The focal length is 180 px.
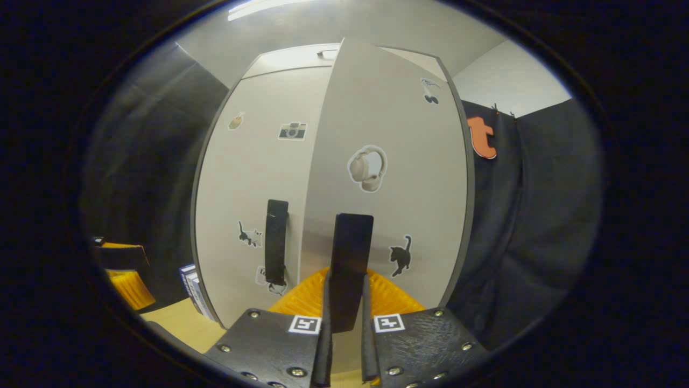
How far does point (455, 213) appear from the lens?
21.1 centimetres

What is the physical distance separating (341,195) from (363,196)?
1.05 inches

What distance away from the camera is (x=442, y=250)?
0.683 feet

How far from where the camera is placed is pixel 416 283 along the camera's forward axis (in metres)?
0.206

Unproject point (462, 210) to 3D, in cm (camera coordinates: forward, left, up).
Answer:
(21.1, -17.1, -2.0)

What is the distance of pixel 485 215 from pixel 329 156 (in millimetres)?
736

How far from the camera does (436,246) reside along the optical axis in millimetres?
209

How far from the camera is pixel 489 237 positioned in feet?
1.841

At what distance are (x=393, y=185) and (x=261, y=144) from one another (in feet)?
0.713

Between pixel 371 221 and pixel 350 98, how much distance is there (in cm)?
21.7

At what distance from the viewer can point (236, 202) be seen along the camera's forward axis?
241mm

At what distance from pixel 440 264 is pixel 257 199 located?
294mm

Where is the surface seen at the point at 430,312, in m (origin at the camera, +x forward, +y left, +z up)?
(0.062, -0.044, -0.067)

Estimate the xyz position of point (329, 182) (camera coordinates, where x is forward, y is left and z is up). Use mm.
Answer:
(214, 20, 22)

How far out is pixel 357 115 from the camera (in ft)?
0.726

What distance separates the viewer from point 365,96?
0.224 m

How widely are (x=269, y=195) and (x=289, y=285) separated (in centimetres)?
16.2

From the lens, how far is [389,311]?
75 mm
